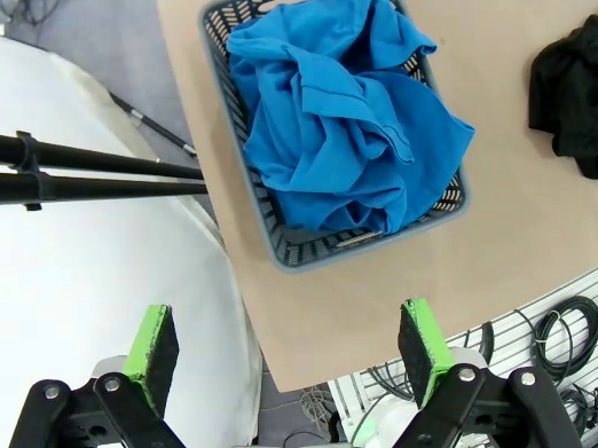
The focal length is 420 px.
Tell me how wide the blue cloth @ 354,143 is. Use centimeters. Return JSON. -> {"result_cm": 19.9}
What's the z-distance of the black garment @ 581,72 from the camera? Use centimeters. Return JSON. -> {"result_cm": 47.8}
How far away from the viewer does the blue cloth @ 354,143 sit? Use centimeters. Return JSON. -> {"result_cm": 38.0}
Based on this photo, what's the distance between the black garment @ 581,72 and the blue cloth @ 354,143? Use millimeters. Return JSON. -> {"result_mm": 370}
